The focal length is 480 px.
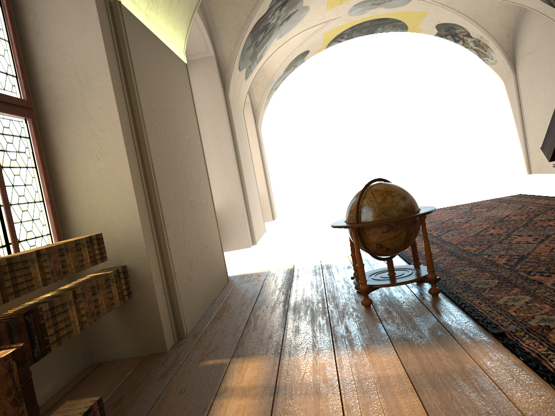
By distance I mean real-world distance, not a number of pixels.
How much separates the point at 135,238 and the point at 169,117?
7.49 feet

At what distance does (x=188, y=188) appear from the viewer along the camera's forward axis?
7.16m

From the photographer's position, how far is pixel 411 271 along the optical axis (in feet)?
19.4

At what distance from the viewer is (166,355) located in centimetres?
517

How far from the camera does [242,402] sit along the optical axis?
3.69 meters

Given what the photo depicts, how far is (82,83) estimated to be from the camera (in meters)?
5.12

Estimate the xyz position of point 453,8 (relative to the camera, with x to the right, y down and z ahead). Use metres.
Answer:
(6.76, -8.05, 18.47)

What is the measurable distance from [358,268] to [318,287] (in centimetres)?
156

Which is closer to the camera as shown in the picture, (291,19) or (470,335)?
(470,335)

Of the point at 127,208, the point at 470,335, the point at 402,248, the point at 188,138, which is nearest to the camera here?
the point at 470,335

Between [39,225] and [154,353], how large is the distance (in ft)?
6.01

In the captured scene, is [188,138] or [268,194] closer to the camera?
[188,138]

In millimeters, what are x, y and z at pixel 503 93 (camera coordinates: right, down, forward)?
(10152, -5550, 21561)

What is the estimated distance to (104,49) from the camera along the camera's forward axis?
508cm

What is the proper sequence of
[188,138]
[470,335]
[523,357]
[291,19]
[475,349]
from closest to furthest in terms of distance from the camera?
[523,357]
[475,349]
[470,335]
[188,138]
[291,19]

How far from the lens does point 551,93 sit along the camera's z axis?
1775 cm

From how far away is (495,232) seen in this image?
28.3 ft

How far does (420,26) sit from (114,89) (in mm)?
18999

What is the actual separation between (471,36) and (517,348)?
1977 centimetres

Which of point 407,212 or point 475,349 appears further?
point 407,212

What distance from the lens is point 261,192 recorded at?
20.9 metres

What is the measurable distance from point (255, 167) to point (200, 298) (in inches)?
571

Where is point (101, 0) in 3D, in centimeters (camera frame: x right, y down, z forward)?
(-191, -236, 522)
